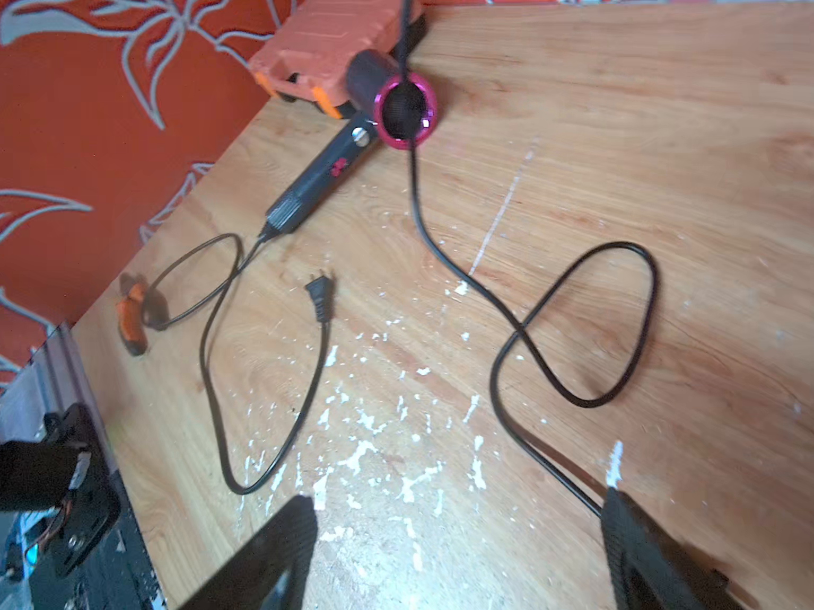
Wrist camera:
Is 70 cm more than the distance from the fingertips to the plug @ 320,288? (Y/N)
Y
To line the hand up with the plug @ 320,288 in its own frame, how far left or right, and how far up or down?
14.7 cm left, 5.7 cm down
